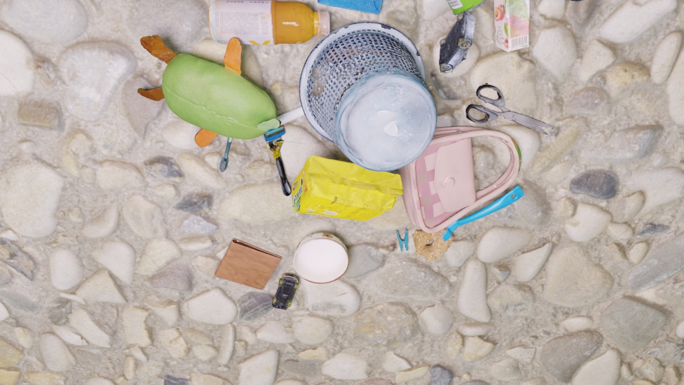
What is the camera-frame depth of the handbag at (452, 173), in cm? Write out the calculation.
Opposite edges: (405, 208), (515, 141)
Actual span across the line of sight ≈ 24.4 cm
Span in the image = sqrt((515 - 405)^2 + (208 - 141)^2) = 129 px
Focal length ≈ 490 px
Depth = focal length * actual span / span in the image = 490 * 24.4 / 129 = 92.7 cm
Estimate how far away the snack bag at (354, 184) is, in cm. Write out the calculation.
Opposite edges: (295, 179), (403, 193)
Actual span across the line of sight ≈ 19.2 cm
Span in the image = sqrt((403 - 295)^2 + (193 - 179)^2) = 109 px
Depth = focal length * actual span / span in the image = 490 * 19.2 / 109 = 86.3 cm
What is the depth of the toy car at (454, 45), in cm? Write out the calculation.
Opposite edges: (474, 19), (439, 69)
Actual span across the line of sight ≈ 9.9 cm
Span in the image = sqrt((474 - 439)^2 + (69 - 19)^2) = 61 px
Depth = focal length * actual span / span in the image = 490 * 9.9 / 61 = 79.5 cm
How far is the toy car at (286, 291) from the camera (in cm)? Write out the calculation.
Opposite edges: (291, 274), (280, 309)
Actual span across the line of sight ≈ 8.0 cm
Span in the image = sqrt((291 - 280)^2 + (309 - 274)^2) = 37 px
Depth = focal length * actual span / span in the image = 490 * 8.0 / 37 = 105.9 cm
